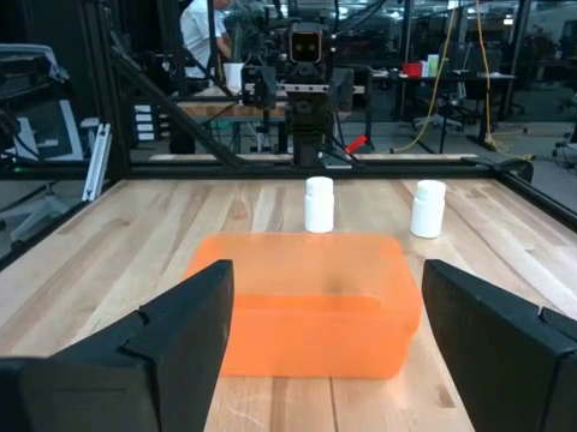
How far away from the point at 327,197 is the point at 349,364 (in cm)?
26.7

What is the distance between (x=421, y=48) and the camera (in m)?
3.97

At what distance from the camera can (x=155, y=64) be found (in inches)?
90.81

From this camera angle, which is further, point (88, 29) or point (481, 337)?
point (88, 29)

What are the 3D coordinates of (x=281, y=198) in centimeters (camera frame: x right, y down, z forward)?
(-1.0, -2.9, 65.9)

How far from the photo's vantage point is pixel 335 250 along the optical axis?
38.1 centimetres

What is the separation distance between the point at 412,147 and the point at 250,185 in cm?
325.6

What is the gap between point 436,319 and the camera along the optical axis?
9.7 cm

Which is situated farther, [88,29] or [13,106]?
[13,106]

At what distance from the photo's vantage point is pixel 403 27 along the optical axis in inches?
154.32

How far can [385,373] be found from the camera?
11.61 inches

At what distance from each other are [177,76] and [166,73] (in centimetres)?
8.7

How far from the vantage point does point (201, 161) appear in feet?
2.62

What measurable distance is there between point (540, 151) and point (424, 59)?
1487 millimetres

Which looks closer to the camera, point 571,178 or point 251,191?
point 251,191

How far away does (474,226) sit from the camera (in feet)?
1.79

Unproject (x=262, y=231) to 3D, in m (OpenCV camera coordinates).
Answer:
(-0.035, 0.021, 0.547)

